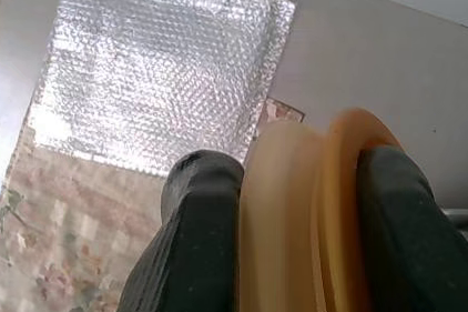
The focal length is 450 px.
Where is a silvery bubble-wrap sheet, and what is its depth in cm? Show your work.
Location: (163, 62)
Opposite edges: (48, 46), (265, 97)
Apparent size = sqrt((265 - 48)^2 + (97 - 46)^2) = 223 px
True size: about 32.8 cm
Distance from the camera = focal length * true size / apparent size = 450 * 32.8 / 223 = 66.2 cm
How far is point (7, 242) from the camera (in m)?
0.721
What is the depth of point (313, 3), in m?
0.607
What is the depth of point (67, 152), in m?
0.676
